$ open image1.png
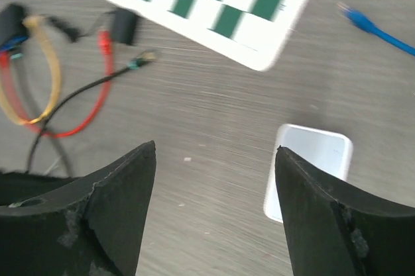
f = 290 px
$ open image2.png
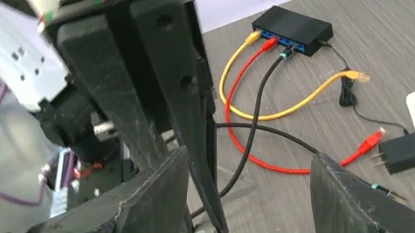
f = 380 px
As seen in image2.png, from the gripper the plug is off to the right.
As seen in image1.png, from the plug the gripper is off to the right.
